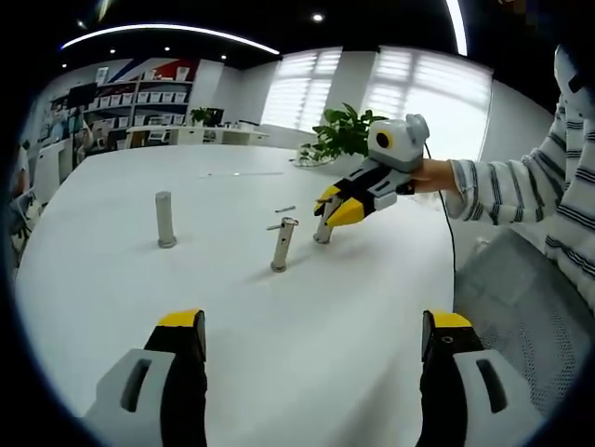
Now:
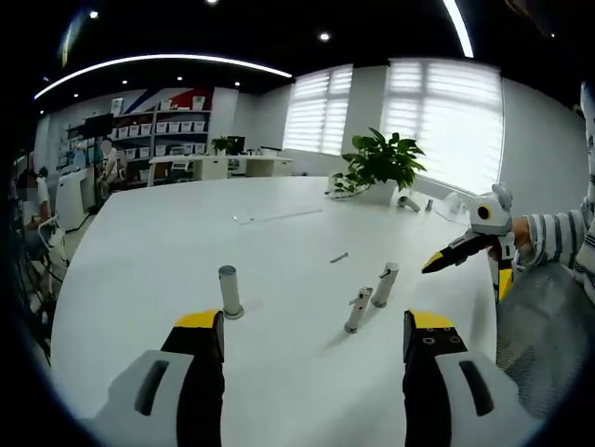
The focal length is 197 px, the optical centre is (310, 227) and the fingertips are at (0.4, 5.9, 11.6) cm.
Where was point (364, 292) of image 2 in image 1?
[287, 221]
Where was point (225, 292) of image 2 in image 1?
[160, 219]
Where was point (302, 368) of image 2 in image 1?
[217, 296]
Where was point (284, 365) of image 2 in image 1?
[200, 291]
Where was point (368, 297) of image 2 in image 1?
[293, 228]
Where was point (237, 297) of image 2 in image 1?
[171, 226]
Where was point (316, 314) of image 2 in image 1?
[246, 251]
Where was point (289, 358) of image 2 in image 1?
[207, 286]
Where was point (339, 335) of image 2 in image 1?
[264, 272]
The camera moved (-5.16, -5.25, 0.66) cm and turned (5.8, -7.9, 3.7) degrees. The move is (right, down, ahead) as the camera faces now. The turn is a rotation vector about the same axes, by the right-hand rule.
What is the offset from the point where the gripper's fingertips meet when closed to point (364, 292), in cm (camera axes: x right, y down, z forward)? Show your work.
Match in image 1: (287, 221)
Lens distortion: too large to triangulate
Depth by eye ≈ 19.1 cm
Right of the camera ≈ 5.6 cm
Down from the camera ≈ 6.8 cm
From the fingertips = (right, down, depth) − fingertips = (5.6, 6.8, 19.1) − (0.4, 5.9, 11.6) = (5.2, 0.9, 7.5) cm
Between the fingers? no
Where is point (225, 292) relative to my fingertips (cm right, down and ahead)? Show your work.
Match in image 1: (160, 219)
Lens distortion: too large to triangulate
Depth by eye ≈ 19.1 cm
Right of the camera ≈ -9.2 cm
Down from the camera ≈ 7.1 cm
From the fingertips = (right, down, depth) − fingertips = (-9.2, 7.1, 19.1) − (0.4, 5.9, 11.6) = (-9.6, 1.2, 7.5) cm
Between the fingers? no
